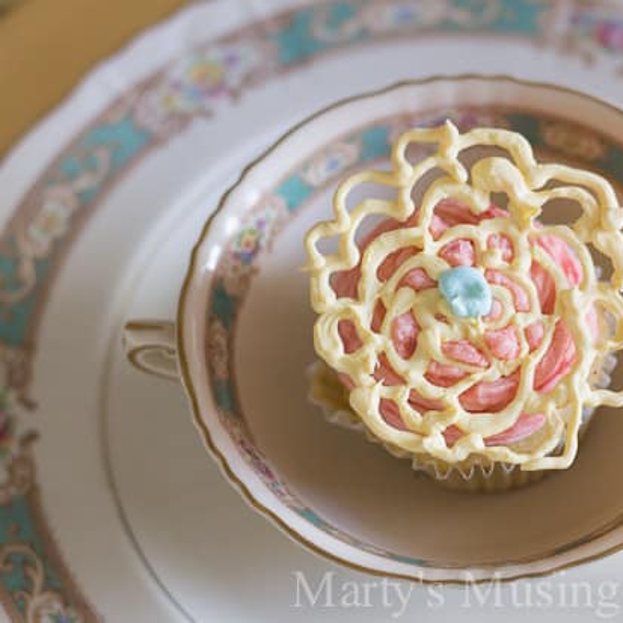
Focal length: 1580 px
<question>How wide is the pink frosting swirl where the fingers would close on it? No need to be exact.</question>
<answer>44 millimetres</answer>
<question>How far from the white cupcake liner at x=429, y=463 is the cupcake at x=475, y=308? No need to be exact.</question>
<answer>49 millimetres</answer>
